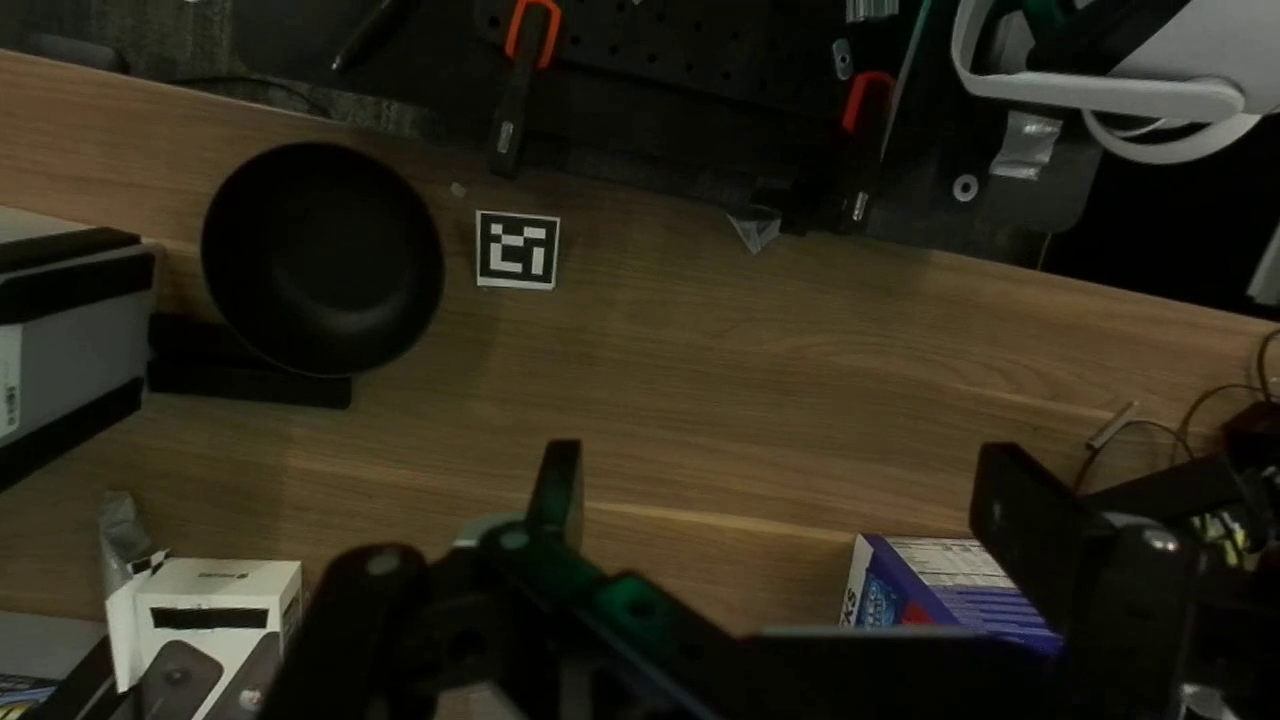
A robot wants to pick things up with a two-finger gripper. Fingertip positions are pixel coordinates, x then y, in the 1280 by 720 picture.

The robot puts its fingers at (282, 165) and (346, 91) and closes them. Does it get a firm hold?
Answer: No

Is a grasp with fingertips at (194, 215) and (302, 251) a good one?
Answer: Yes

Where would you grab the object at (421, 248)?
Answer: [[274, 137], [319, 224]]

